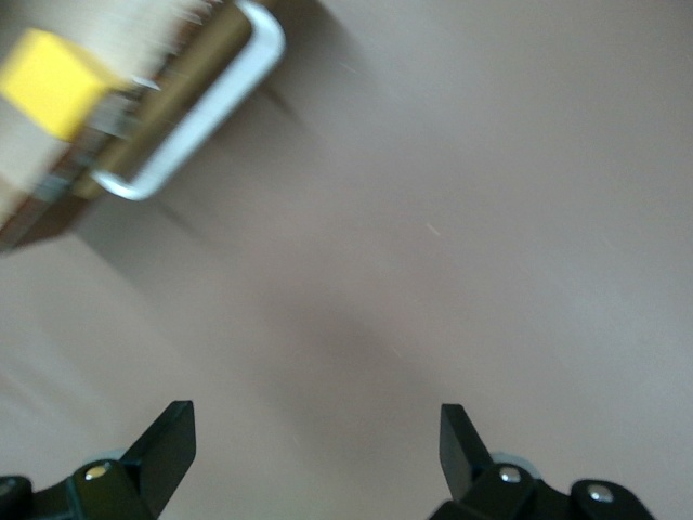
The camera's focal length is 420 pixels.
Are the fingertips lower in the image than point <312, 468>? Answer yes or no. No.
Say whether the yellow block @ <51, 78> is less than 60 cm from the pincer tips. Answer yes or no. yes
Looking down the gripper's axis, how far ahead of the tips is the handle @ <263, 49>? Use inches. About 5.7 in along the axis.
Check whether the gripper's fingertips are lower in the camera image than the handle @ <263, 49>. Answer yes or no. Yes.
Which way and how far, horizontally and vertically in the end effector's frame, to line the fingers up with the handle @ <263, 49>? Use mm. You'd move 46 mm left and 190 mm up.
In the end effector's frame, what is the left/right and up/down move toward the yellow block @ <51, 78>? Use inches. Go 7.2 in left and 6.6 in up.
